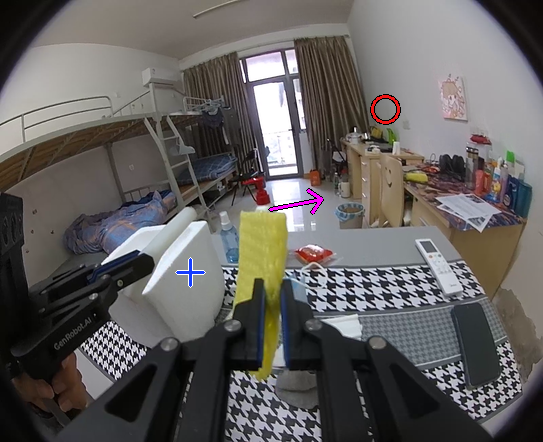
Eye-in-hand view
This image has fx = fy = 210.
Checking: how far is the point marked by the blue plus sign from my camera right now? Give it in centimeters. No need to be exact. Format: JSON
{"answer_cm": 28}

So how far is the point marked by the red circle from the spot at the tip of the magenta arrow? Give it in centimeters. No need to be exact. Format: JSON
{"answer_cm": 158}

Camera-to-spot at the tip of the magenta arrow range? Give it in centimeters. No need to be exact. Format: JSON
{"answer_cm": 281}

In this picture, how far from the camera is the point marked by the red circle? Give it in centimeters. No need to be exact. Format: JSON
{"answer_cm": 210}

